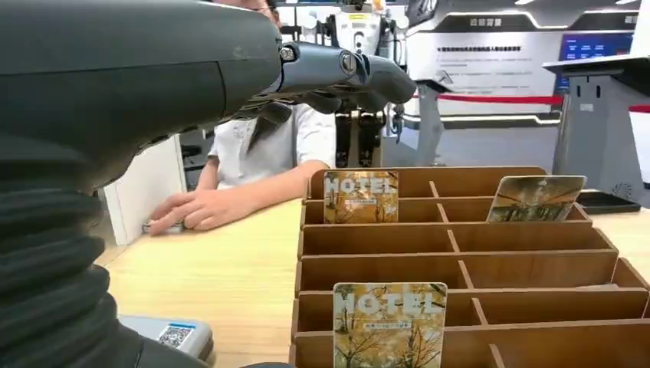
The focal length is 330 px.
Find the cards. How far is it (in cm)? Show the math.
Pixel: (361, 197)
Edges: (324, 196), (398, 196)
Size in pixels = 398 - 324 = 74 px
Actual size ≈ 5.4 cm
Distance from the camera = focal length * actual size / size in pixels = 330 * 5.4 / 74 = 24.1 cm
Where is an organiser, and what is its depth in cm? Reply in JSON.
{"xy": [460, 238], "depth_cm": 22.5}
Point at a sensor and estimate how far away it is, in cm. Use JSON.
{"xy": [164, 333], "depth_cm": 24.4}
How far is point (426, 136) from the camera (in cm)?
325.1
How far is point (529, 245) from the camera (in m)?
0.23
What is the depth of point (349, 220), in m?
0.24
